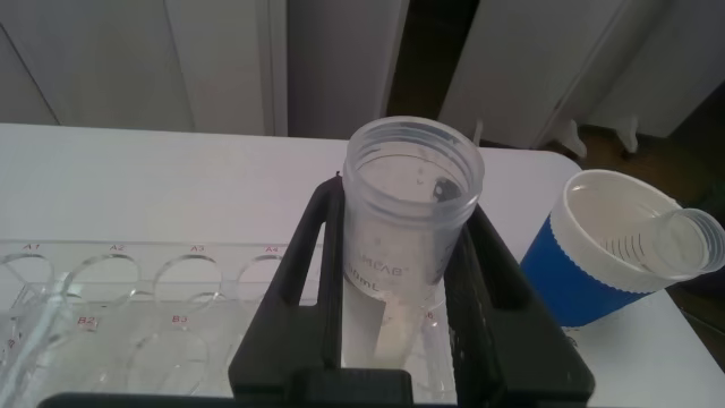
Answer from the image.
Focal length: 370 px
The vector from the tube at (410,215) to the point at (588,181) has a length of 0.180 m.
Measured from the camera, the tube at (410,215) is 0.088 m away.
In camera coordinates, the point at (588,181) has a depth of 0.217 m.
Between the point at (513,222) and the point at (202,374), the one closer to the camera is the point at (202,374).
